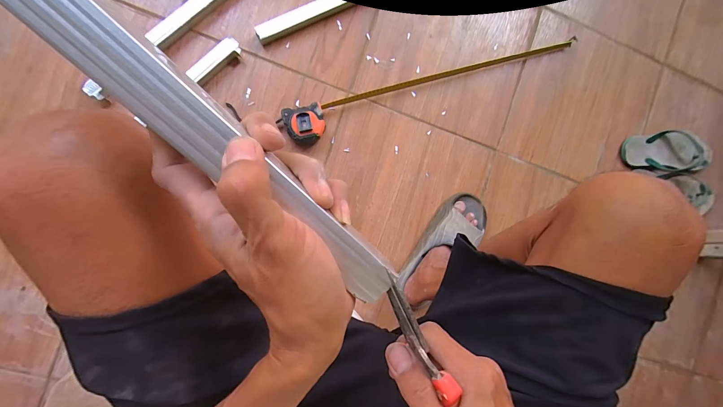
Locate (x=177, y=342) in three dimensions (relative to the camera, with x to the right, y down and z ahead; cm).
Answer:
(-13.6, 10.3, 23.1)

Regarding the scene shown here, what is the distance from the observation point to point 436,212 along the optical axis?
0.769 m

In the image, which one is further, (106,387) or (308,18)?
(308,18)

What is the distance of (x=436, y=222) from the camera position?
0.742 meters

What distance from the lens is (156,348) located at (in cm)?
22.3

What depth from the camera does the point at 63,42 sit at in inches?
5.59

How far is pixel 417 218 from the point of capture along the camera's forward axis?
0.769 meters

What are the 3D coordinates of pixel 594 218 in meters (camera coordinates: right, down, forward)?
(0.217, 0.014, 0.291)

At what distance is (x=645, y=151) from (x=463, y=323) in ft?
2.737

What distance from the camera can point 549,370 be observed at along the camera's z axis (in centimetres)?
30.4

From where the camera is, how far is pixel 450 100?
773mm

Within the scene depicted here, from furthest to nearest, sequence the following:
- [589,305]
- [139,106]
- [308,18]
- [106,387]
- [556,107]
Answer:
[556,107] → [308,18] → [589,305] → [106,387] → [139,106]

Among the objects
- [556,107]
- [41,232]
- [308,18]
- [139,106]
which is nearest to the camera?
[139,106]

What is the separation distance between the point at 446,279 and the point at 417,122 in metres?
0.413

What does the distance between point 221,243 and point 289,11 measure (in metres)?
0.704

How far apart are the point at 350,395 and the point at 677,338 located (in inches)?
42.84

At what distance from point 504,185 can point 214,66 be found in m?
0.733

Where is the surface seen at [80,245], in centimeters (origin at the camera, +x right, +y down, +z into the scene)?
(-16.7, 2.5, 18.6)

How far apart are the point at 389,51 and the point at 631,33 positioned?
67.2cm

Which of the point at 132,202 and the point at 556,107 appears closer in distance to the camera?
the point at 132,202

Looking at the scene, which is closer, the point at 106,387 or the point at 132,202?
the point at 132,202

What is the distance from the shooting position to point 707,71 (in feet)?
2.856

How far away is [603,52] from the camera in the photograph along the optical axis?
0.831 m
